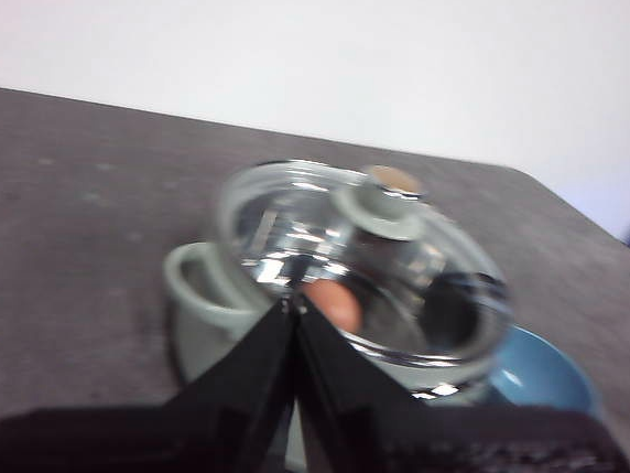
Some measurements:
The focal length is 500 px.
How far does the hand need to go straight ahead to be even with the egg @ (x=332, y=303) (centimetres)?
About 24.9 cm
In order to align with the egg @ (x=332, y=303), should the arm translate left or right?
Right
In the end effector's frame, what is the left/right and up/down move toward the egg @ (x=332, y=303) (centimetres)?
Right 3.2 cm, down 14.9 cm
